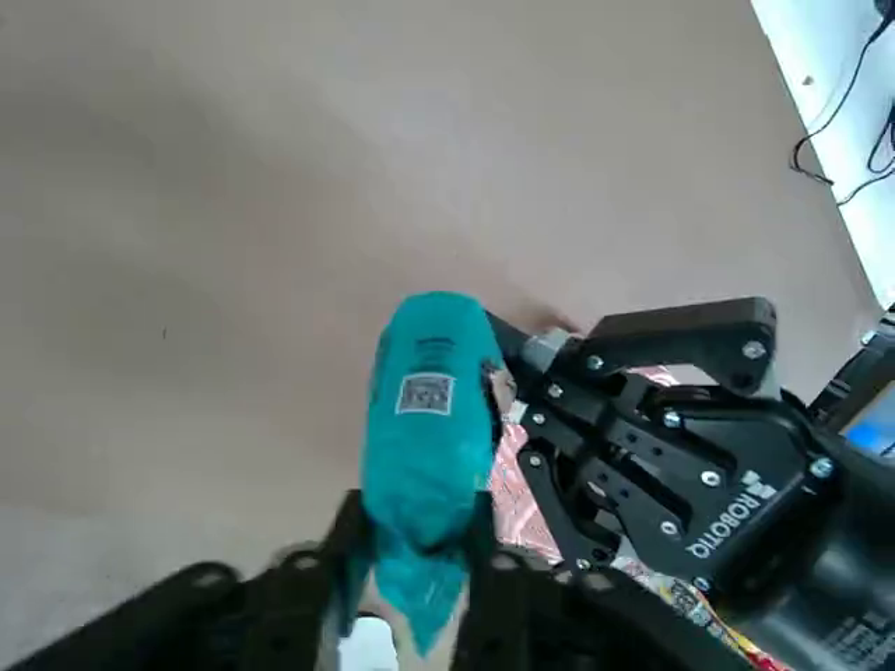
[request] longest dimension the teal snack
Round it. Spell it out.
[reply] nine centimetres
[request] open gripper how much for the teal snack? Round it. Spell it out.
[reply] three centimetres
